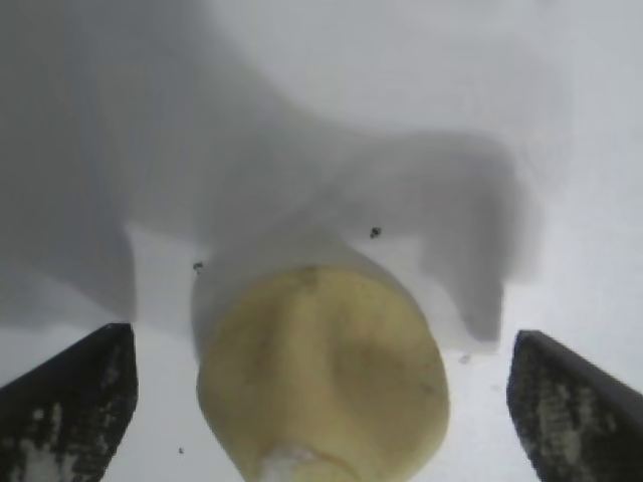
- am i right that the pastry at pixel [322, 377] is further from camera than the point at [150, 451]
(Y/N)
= N
